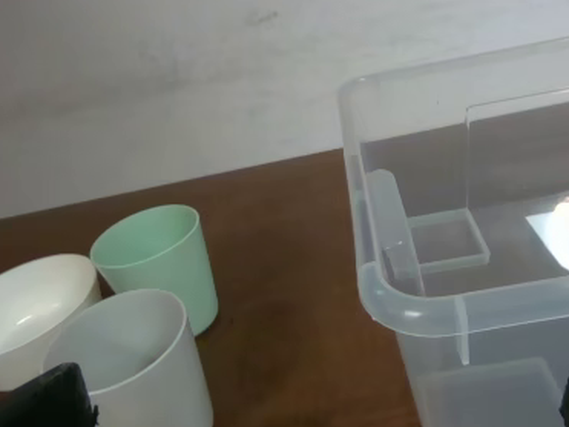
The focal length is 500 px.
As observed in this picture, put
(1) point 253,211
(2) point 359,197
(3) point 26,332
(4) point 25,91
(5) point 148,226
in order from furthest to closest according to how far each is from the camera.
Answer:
(4) point 25,91 > (1) point 253,211 > (3) point 26,332 > (5) point 148,226 > (2) point 359,197

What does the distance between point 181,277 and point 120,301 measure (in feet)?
0.18

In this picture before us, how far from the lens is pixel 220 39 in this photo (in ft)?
1.84

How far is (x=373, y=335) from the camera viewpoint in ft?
1.10

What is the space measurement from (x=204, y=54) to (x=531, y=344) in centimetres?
49.3

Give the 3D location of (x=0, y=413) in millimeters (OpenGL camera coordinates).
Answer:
(-41, -29, -76)

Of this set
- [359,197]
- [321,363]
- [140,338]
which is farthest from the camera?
[321,363]

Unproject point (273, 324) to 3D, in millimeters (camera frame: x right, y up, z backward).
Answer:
(-7, -82, -370)

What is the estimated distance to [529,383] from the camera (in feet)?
0.60

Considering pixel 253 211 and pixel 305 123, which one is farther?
pixel 305 123

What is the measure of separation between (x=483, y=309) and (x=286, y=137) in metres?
0.48

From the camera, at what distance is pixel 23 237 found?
0.61 m

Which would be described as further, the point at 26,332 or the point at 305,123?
the point at 305,123

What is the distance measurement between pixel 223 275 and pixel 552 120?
0.30 m

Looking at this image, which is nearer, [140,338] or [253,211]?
[140,338]

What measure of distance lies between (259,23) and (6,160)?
0.35m

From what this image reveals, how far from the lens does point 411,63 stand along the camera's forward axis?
56.9 cm

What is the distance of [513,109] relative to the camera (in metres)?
0.37

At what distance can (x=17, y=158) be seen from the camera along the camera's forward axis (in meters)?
0.64

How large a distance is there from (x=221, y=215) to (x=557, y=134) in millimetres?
332

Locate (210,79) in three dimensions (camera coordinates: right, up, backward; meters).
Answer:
(-0.083, 0.154, -0.583)

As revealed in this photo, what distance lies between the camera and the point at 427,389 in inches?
7.37

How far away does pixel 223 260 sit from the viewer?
18.21 inches
